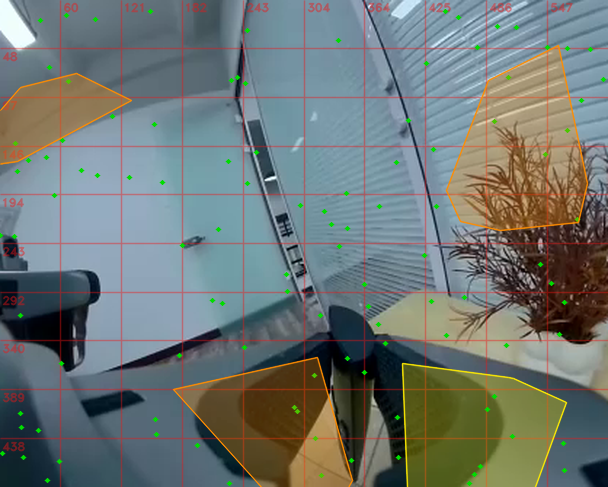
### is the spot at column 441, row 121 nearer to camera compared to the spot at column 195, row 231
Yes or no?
Yes

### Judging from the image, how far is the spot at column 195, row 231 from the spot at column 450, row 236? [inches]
89.9

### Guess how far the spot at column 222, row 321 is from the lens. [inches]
91.3

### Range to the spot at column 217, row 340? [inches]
90.5

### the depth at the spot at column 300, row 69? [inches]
26.8

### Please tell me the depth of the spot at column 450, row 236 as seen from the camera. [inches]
14.8

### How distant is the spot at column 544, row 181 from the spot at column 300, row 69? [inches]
33.2

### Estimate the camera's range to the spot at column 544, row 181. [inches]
5.1

